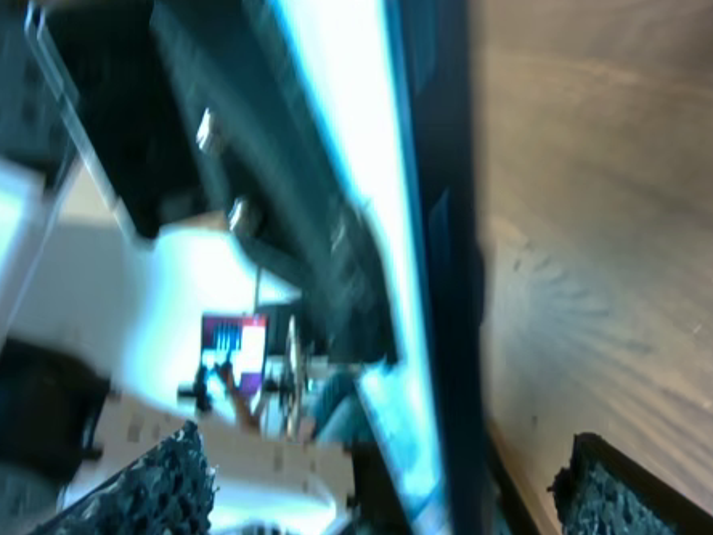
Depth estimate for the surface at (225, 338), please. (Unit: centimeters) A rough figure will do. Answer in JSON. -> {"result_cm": 255}
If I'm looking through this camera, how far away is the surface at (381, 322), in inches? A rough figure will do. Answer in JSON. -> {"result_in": 3}
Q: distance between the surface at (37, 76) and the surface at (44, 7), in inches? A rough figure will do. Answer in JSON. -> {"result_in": 4}
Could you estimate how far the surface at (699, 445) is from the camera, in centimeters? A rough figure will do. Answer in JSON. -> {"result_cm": 27}
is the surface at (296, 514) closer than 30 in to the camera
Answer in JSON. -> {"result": true}
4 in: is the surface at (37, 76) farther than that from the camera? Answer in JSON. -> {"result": true}
